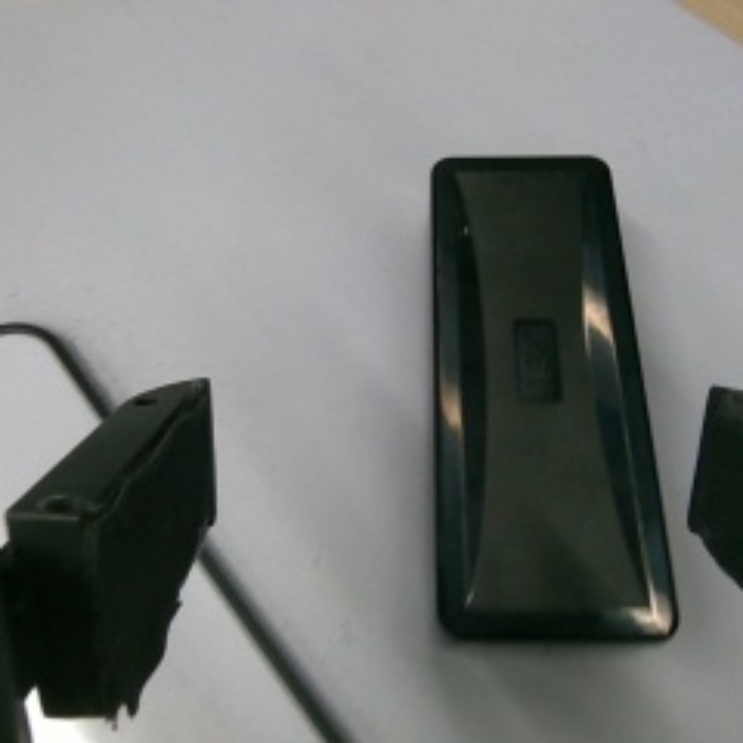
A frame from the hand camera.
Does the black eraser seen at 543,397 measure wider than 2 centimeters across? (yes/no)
yes
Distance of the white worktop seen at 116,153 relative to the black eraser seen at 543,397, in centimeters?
16.5 centimeters
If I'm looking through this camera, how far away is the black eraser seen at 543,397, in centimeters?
15.1 centimeters
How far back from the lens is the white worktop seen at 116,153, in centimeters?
22.4 centimeters
